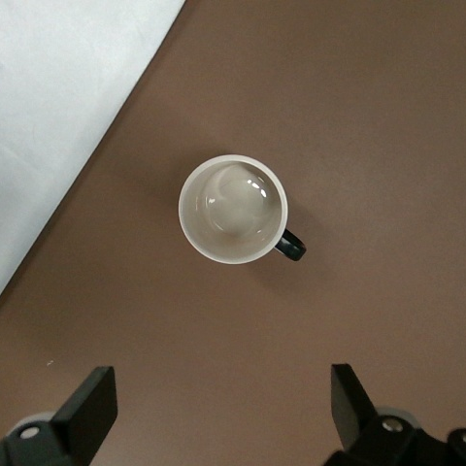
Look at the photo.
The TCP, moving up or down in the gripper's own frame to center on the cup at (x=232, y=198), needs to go 0.07 metres up.
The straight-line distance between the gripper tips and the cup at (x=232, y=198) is 0.26 metres.
